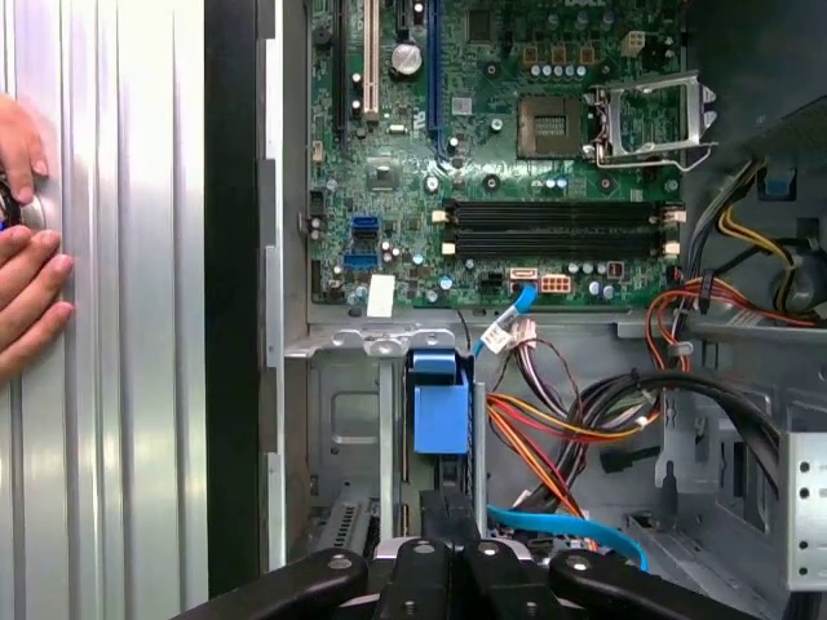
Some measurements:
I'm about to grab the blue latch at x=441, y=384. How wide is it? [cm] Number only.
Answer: 2.2
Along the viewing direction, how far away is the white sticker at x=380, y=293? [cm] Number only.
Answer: 27.9
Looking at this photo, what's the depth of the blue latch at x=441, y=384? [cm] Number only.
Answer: 19.8
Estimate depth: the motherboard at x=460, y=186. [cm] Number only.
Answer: 33.5
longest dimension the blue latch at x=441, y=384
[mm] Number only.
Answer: 40
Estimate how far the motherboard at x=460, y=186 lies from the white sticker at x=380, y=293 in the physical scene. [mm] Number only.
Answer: 104
